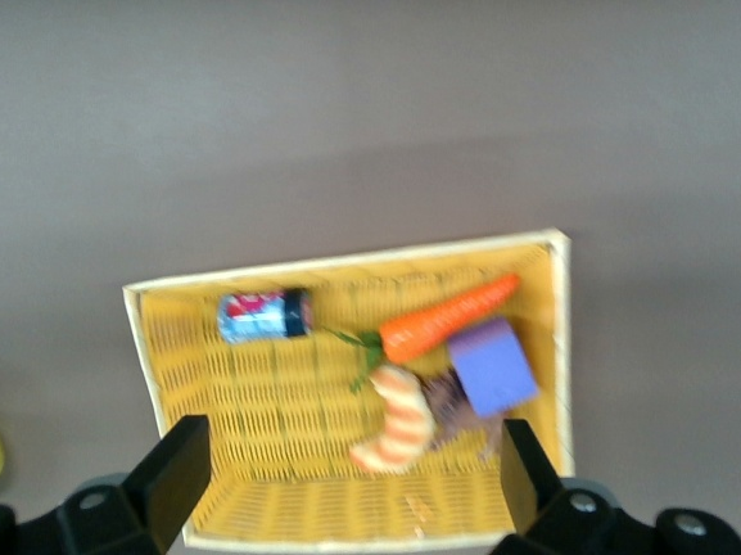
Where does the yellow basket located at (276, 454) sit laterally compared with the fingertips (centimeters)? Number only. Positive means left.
11.3
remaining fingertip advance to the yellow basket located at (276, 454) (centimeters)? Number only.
35.3
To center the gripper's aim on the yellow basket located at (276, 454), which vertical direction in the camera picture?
down
